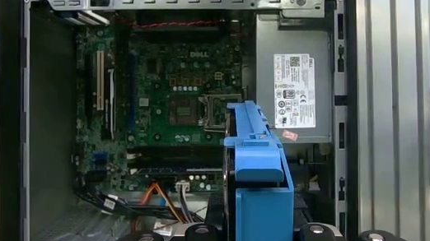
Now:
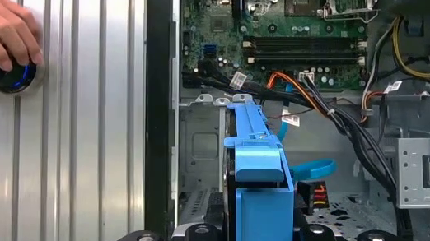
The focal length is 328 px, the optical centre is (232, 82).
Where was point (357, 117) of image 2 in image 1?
hidden
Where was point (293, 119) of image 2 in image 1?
[165, 230]
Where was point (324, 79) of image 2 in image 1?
[202, 185]
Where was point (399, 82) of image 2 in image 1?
hidden
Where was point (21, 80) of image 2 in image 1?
out of view
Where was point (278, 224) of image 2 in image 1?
moved
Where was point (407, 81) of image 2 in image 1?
hidden
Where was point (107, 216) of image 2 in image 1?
out of view
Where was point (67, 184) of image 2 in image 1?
out of view
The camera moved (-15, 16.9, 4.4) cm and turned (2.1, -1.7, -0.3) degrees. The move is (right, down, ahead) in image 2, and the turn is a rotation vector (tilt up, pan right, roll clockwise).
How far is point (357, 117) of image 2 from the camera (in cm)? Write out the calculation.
Match in image 1: hidden, so can't triangulate
Estimated depth ≈ 43.0 cm
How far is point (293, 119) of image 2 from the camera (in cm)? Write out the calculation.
Match in image 1: (165, 230)
Lens distortion: small
Without the rotation = (165, 230) rotated by (-2.1, 1.7, 0.3) degrees = (173, 243)
Parallax in y = 243 - 119 = 124 px
Pixels from centre = 243 - 82 = 161 px
Depth = (focal length × move down - pixels from centre × move ahead) / parallax = (328 × 16.9 - 161 × 4.4) / 124 = (5543.2 - 708.4) / 124 = 4834.8 / 124 = 39.0 cm
